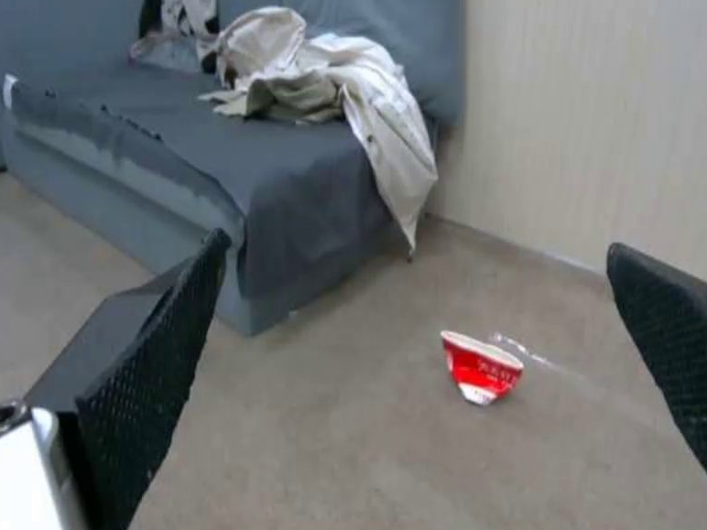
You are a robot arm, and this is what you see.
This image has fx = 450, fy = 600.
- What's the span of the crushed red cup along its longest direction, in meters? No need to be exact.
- Approximately 0.13 m.
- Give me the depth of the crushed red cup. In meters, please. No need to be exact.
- Maybe 0.83 m.
